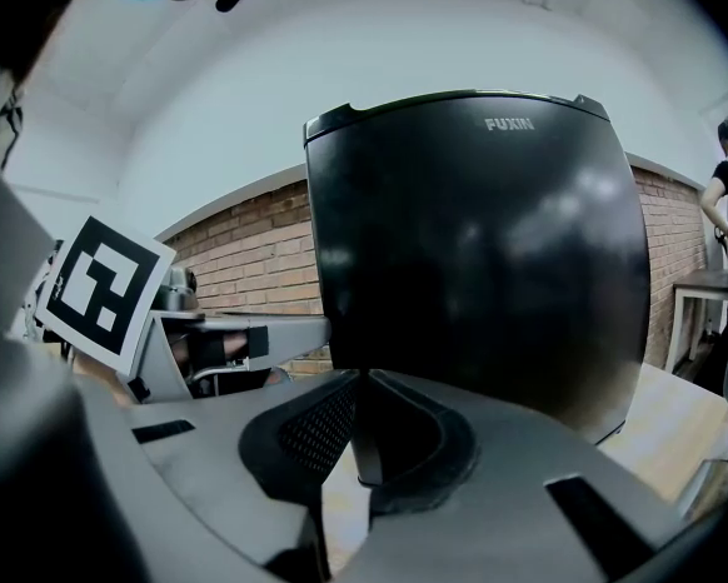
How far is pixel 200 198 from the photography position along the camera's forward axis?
24.08 inches

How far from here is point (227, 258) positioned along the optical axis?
76.1 centimetres

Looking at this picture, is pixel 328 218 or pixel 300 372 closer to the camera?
pixel 328 218

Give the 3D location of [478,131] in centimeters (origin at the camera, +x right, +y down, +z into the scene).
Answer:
(10.2, -14.0, 12.0)

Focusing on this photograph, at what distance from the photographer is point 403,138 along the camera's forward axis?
138 millimetres

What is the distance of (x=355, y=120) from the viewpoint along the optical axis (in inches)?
5.78

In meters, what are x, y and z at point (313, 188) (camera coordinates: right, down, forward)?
(-0.051, -0.102, 0.169)

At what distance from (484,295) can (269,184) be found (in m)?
0.749

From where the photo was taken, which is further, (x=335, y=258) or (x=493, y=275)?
(x=335, y=258)

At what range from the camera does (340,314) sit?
0.174 metres

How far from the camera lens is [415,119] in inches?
5.17

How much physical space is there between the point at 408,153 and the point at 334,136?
0.259 feet

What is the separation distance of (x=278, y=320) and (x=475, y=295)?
14.9 centimetres

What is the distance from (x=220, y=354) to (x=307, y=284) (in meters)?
0.612

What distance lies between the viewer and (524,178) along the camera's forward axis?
0.386 feet

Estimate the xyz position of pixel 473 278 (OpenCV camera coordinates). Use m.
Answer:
(0.088, -0.010, 0.141)

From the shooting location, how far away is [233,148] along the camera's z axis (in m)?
0.560

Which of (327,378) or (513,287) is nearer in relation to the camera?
(327,378)

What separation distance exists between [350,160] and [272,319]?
153 mm

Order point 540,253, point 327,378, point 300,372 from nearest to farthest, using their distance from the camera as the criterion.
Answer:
point 327,378 < point 540,253 < point 300,372

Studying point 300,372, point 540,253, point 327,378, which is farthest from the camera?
point 300,372

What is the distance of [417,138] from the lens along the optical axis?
13.5 centimetres

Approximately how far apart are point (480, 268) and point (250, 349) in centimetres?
17.2
